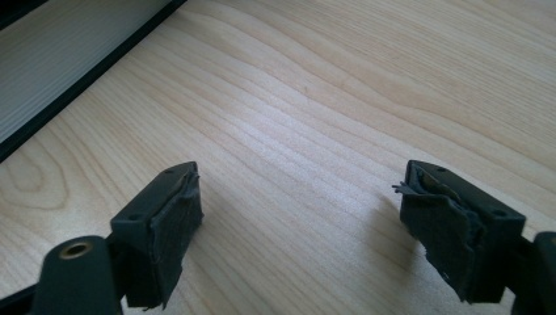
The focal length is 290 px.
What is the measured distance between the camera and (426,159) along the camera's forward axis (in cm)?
11.7

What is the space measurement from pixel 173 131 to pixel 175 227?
6.2 centimetres

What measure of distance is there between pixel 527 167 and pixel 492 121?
24 millimetres

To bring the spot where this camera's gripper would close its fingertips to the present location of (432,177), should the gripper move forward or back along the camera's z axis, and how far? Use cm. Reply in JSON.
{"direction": "back", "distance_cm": 3.5}

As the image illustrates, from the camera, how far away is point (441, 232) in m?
0.07

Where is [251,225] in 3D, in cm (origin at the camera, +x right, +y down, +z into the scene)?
(-0.9, 2.4, 10.3)

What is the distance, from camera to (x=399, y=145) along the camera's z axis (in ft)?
0.39

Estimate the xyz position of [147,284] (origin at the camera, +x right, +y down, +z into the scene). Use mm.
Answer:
(-28, 27, 61)

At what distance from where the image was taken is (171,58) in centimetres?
14.5

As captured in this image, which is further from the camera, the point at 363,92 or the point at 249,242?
the point at 363,92

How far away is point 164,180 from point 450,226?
0.07m

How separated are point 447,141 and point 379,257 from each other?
61mm

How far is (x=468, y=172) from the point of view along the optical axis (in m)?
0.11

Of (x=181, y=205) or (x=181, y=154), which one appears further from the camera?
(x=181, y=154)

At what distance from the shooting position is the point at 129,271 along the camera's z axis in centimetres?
6.0

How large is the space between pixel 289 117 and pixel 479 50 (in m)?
0.11

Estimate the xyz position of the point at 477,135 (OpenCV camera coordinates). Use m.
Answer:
(0.087, -0.009, 0.123)

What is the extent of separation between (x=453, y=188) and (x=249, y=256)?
6.5 centimetres

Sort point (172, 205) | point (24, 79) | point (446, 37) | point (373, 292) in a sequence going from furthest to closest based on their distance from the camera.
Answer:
point (446, 37) > point (24, 79) > point (373, 292) > point (172, 205)

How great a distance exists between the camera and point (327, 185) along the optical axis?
0.11m

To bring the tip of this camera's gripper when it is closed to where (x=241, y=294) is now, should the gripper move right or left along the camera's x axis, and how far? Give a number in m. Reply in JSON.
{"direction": "left", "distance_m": 0.020}

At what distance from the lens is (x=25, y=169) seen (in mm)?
112

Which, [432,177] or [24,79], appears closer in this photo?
[432,177]

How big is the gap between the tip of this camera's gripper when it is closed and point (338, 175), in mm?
15

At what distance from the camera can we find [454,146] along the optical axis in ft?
0.39

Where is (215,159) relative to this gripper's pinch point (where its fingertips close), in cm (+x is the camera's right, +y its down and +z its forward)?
(-3.4, -0.6, 0.3)

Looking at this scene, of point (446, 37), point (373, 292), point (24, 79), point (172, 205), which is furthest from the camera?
point (446, 37)
